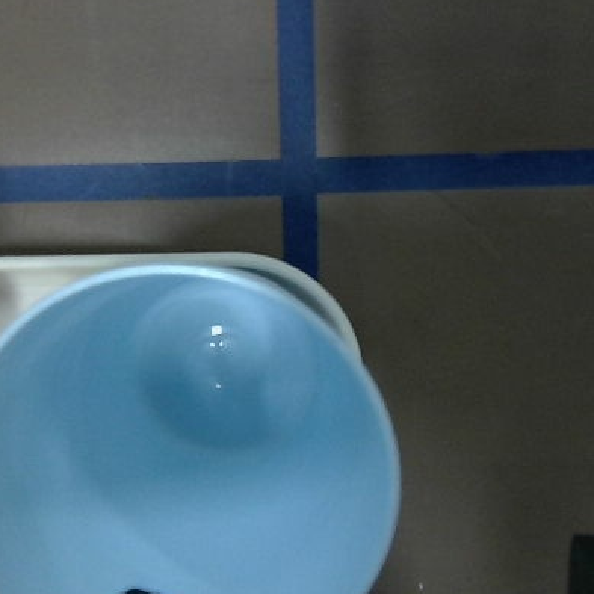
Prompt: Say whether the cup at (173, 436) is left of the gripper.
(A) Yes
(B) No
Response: (A)

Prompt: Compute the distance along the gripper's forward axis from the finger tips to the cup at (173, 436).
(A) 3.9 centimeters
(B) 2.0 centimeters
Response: (A)

